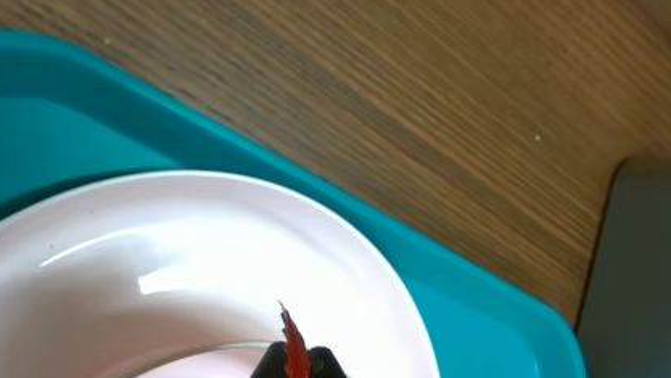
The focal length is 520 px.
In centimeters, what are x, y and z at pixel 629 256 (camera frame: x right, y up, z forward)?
(14.9, -3.4, 27.5)

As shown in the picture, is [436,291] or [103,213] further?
[436,291]

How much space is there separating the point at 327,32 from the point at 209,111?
0.059 m

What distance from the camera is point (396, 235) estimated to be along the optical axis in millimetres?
198

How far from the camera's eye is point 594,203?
0.294 meters

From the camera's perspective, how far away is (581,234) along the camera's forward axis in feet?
0.940

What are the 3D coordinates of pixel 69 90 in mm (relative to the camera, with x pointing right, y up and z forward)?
(-76, 28, 144)

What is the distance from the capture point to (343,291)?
0.577ft

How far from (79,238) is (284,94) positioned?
0.089m

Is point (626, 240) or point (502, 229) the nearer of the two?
point (502, 229)

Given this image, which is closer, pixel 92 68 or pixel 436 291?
pixel 92 68

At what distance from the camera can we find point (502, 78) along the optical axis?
0.257 meters

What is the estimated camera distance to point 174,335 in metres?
0.159

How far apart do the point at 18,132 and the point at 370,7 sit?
14.1 centimetres

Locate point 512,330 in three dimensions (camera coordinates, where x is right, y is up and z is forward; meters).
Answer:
(0.080, -0.065, 0.245)

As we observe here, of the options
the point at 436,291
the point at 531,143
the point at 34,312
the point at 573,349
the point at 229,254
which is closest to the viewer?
the point at 34,312

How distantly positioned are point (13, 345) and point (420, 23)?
19.3 centimetres

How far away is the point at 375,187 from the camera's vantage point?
21.3cm

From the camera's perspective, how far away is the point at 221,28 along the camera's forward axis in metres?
0.180

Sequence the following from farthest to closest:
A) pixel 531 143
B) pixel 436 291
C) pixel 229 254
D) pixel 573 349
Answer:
1. pixel 531 143
2. pixel 573 349
3. pixel 436 291
4. pixel 229 254

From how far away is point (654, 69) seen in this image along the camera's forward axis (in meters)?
0.331

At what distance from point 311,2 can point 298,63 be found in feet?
0.083
